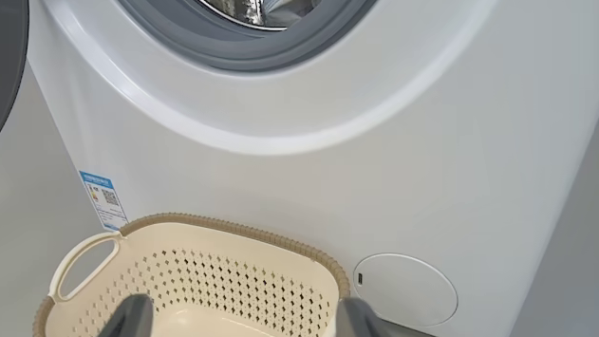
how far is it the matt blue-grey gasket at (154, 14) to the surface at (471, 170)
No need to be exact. 32 cm
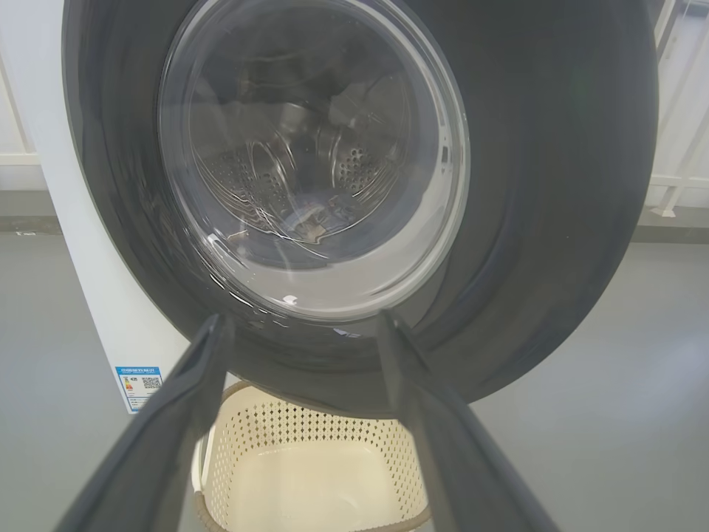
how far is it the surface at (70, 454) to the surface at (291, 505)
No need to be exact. 36 cm
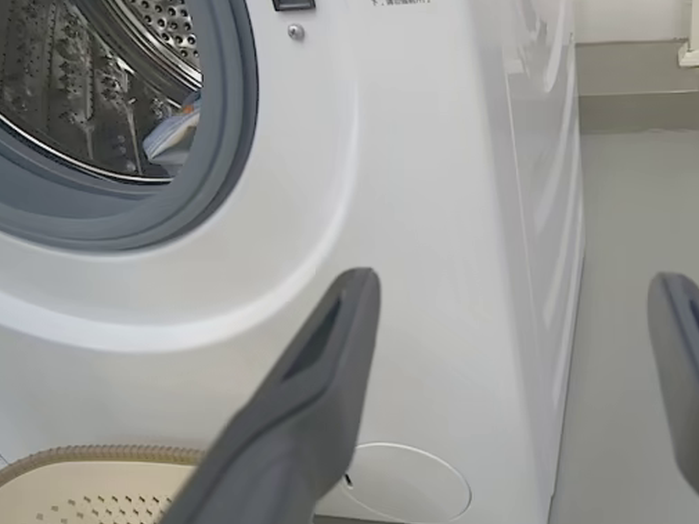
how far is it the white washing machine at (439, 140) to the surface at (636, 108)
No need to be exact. 78 cm
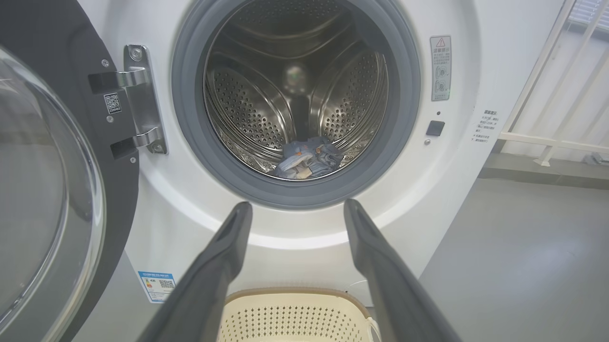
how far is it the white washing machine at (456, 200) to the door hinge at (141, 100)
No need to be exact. 48 cm
